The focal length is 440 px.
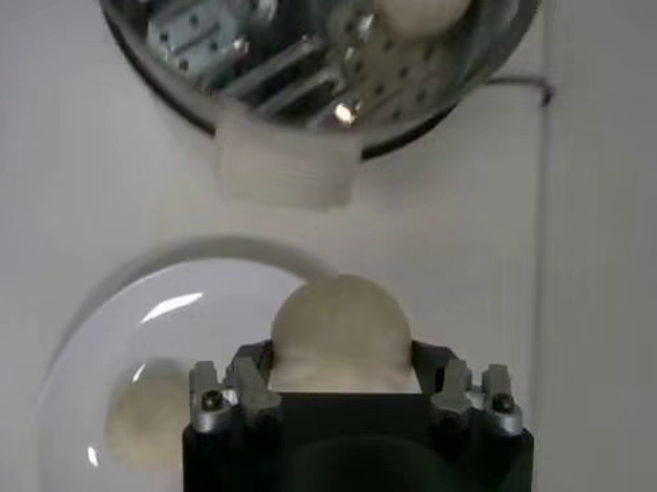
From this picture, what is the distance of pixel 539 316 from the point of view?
0.53 m

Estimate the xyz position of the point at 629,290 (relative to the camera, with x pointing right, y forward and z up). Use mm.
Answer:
(384, 560, -57)

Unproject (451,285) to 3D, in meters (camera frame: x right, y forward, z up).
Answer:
(0.143, 0.512, -0.046)

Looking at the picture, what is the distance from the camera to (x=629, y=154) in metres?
0.58

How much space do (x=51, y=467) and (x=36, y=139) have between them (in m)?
0.32

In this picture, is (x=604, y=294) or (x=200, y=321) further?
(x=604, y=294)

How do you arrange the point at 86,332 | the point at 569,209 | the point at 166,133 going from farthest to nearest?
1. the point at 569,209
2. the point at 166,133
3. the point at 86,332

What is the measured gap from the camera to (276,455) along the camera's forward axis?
0.13 meters

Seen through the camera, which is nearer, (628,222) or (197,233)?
(197,233)

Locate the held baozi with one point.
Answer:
[340,334]

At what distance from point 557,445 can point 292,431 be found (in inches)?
19.93

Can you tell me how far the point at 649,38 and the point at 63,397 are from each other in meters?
0.83

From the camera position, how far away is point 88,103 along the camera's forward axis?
448 millimetres

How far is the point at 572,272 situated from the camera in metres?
0.55

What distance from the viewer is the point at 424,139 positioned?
0.52 m

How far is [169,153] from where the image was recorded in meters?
0.46

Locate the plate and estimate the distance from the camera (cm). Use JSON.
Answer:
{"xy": [90, 361], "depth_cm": 41.7}

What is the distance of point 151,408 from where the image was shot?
428mm

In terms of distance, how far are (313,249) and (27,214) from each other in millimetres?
290
